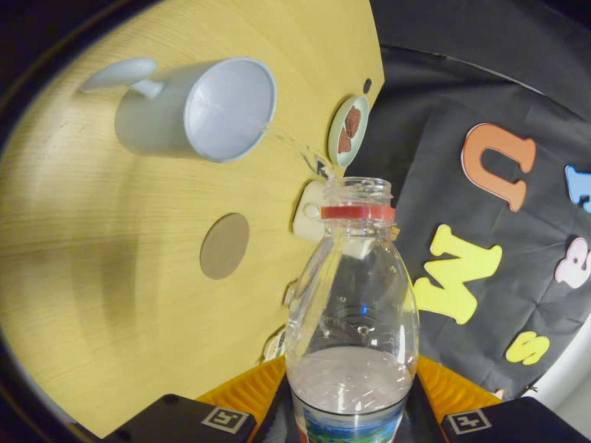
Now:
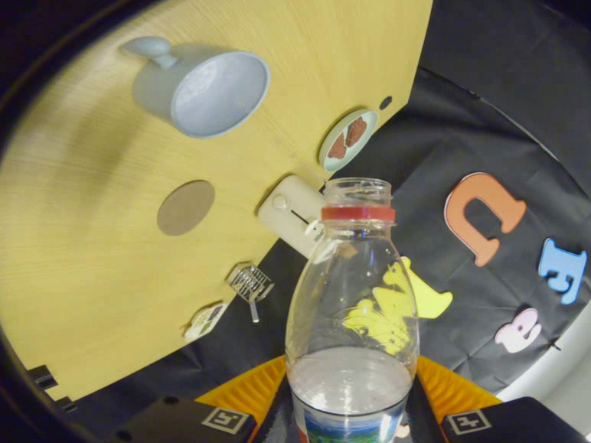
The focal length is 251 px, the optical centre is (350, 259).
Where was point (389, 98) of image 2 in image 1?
[368, 80]
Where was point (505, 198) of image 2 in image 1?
[513, 140]
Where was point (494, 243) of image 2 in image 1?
[521, 185]
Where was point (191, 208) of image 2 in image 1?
[230, 245]
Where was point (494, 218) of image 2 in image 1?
[511, 162]
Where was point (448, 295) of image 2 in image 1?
[497, 248]
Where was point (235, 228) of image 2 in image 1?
[278, 249]
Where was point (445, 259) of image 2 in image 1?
[481, 215]
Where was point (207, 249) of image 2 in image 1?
[260, 278]
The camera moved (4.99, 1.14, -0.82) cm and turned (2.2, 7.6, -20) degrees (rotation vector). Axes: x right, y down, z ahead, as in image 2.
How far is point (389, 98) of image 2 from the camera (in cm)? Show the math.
Same point in image 1: (368, 80)
Lens distortion: too large to triangulate
Estimated depth ≈ 52.5 cm
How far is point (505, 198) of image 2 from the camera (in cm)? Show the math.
Same point in image 1: (513, 140)
Lens distortion: too large to triangulate
Estimated depth ≈ 78.4 cm
